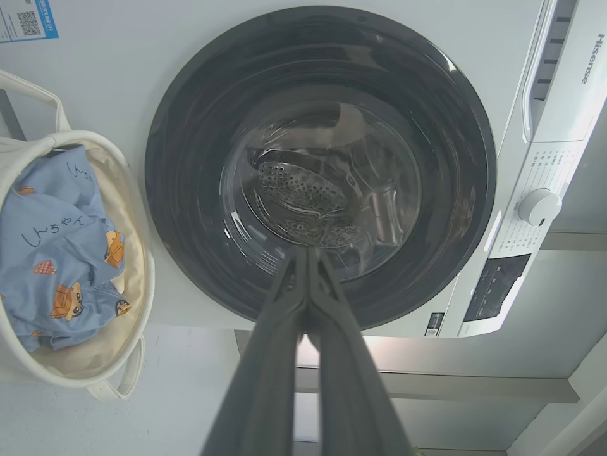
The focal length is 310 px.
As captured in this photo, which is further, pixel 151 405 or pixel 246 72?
pixel 151 405

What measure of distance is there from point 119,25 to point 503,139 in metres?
0.50

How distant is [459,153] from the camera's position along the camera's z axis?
39.1 cm

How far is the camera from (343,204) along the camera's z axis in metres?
0.51

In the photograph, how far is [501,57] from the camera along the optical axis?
33.8cm

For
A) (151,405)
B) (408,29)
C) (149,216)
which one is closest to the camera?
(408,29)

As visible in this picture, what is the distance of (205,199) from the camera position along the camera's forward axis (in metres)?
0.47

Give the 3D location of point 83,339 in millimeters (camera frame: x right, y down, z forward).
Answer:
(-291, 147, 419)

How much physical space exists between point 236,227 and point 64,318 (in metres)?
0.25

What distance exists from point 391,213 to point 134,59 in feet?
1.35

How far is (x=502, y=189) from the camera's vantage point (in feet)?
1.43

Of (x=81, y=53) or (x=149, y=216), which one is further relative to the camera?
(x=149, y=216)

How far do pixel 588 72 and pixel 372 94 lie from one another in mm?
264

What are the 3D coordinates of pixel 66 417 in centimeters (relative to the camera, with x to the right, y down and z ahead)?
(-46.5, 37.3, 61.7)

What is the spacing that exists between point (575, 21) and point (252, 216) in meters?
0.49

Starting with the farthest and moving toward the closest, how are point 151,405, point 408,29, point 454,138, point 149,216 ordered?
1. point 151,405
2. point 149,216
3. point 454,138
4. point 408,29

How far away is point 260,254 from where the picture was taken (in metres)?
0.55

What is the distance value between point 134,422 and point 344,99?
0.97m

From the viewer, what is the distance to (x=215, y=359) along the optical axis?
4.826 feet

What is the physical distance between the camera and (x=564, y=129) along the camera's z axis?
15.47 inches

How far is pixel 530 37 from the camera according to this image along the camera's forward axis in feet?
1.06

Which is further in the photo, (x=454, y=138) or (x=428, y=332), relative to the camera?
(x=428, y=332)

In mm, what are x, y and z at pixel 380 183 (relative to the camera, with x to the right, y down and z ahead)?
(118, -67, 477)
